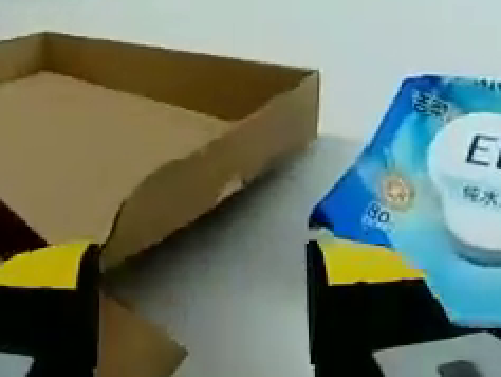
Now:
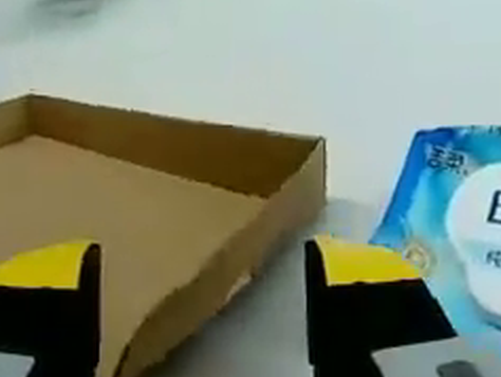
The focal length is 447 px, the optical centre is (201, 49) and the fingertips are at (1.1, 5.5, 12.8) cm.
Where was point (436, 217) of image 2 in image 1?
[418, 153]
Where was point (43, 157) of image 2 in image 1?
[54, 90]
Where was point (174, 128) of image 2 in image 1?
[181, 60]
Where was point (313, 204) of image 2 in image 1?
[304, 132]
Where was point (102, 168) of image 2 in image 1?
[111, 101]
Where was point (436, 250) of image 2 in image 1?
[415, 183]
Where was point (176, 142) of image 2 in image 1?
[181, 74]
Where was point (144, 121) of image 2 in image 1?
[155, 55]
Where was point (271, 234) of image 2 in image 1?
[263, 149]
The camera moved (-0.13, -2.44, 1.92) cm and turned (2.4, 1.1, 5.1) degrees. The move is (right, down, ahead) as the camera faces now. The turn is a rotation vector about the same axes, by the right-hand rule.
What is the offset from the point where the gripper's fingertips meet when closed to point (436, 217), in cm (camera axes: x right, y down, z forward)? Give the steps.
Match in image 1: (418, 153)
Lens distortion: too large to triangulate
Estimated depth ≈ 15.5 cm
Right of the camera ≈ 9.6 cm
Down from the camera ≈ 6.9 cm
From the fingertips = (right, down, depth) − fingertips = (9.6, 6.9, 15.5) − (1.1, 5.5, 12.8) = (8.5, 1.4, 2.7) cm
Between the fingers? no
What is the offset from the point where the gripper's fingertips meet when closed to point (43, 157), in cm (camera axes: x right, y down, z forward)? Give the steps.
Match in image 1: (54, 90)
Lens distortion: too large to triangulate
Estimated depth ≈ 33.7 cm
Right of the camera ≈ -12.7 cm
Down from the camera ≈ 8.8 cm
From the fingertips = (right, down, depth) − fingertips = (-12.7, 8.8, 33.7) − (1.1, 5.5, 12.8) = (-13.8, 3.3, 20.9) cm
Between the fingers? no
